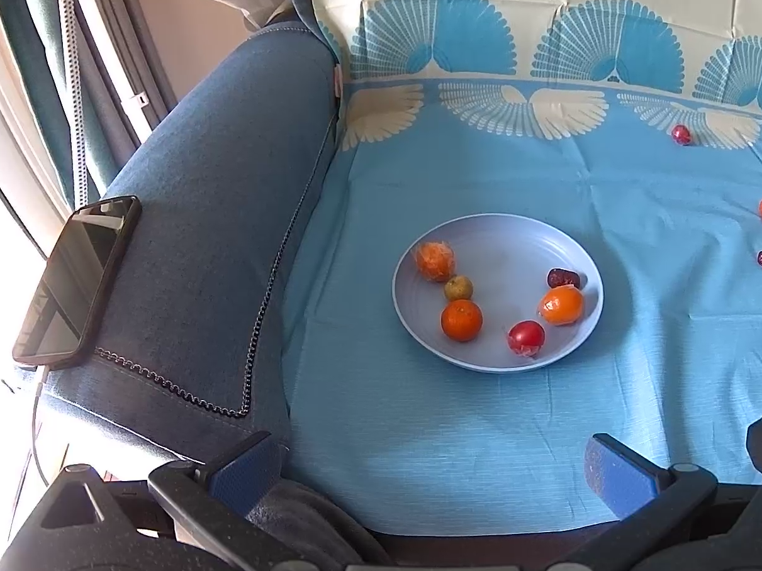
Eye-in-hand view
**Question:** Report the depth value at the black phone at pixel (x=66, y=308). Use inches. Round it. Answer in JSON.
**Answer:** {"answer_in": 10}

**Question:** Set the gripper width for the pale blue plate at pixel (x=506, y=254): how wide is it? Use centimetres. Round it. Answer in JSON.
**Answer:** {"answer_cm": 20}

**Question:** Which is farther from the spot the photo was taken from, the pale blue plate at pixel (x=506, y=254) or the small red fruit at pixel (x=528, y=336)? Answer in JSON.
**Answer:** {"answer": "pale blue plate"}

